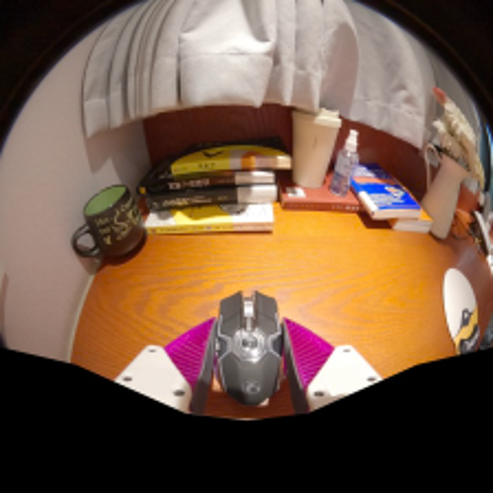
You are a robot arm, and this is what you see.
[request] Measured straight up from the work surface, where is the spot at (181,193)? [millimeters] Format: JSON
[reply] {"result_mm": 53}
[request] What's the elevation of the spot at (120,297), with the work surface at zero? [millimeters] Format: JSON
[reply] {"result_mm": 0}
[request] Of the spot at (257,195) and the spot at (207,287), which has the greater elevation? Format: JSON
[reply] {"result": "spot at (257,195)"}
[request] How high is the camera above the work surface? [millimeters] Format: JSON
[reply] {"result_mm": 206}
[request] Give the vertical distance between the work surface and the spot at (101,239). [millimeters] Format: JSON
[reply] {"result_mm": 59}
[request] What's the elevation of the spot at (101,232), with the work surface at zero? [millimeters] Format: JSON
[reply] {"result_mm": 71}
